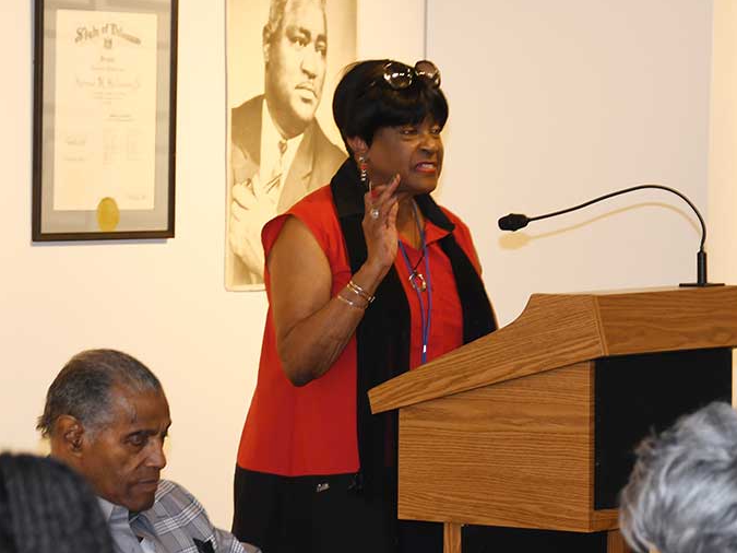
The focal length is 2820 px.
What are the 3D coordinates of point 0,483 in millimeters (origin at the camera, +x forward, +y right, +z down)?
(2606, -339, 191)

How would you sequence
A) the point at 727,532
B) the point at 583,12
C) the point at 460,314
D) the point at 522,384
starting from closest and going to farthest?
the point at 727,532
the point at 522,384
the point at 460,314
the point at 583,12

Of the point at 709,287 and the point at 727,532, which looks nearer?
the point at 727,532

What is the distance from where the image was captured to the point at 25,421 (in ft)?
25.0

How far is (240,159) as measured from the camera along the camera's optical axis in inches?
325

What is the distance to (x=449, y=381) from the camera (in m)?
5.65

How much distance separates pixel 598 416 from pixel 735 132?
13.8 ft

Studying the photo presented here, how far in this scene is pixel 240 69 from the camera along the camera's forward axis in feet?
26.9

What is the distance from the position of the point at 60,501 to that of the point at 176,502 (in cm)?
343

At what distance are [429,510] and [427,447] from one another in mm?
133

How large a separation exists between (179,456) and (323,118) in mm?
1126

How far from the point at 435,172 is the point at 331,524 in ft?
2.76

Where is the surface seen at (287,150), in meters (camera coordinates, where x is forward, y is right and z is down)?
(8.40, -0.24, -0.37)

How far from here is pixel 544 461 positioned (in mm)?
5488

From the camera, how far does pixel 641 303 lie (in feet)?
17.9

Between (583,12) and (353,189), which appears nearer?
(353,189)

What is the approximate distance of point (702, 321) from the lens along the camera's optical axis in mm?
5694

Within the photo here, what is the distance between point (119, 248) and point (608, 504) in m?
2.75

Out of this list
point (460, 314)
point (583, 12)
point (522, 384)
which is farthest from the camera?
point (583, 12)

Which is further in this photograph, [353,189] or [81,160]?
[81,160]

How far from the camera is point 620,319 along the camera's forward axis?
5381mm

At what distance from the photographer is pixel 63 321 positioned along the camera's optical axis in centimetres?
768

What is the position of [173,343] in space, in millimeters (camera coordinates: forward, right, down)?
(8130, -562, 193)
